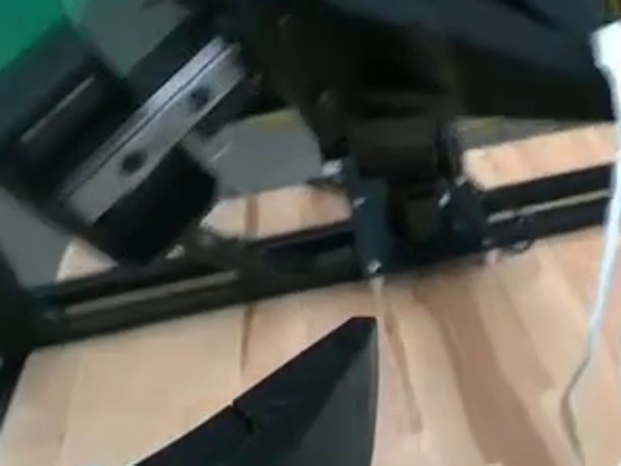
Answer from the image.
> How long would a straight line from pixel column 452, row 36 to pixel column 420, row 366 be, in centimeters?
42.3
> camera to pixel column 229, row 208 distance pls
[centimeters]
76.9
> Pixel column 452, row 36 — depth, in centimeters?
13.2
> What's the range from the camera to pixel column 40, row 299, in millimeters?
659
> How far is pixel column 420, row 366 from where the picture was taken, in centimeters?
52.5
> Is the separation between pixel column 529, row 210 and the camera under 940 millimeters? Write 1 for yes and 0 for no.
1
